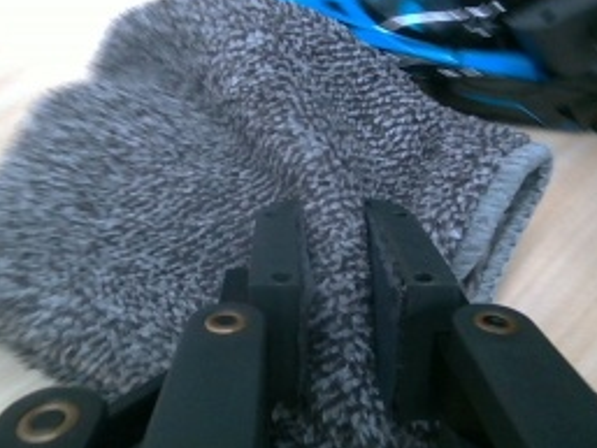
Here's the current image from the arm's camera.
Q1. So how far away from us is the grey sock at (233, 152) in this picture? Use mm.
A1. 101

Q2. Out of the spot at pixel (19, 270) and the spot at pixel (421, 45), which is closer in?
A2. spot at pixel (19, 270)

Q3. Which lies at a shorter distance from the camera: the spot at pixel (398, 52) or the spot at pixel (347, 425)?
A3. spot at pixel (347, 425)

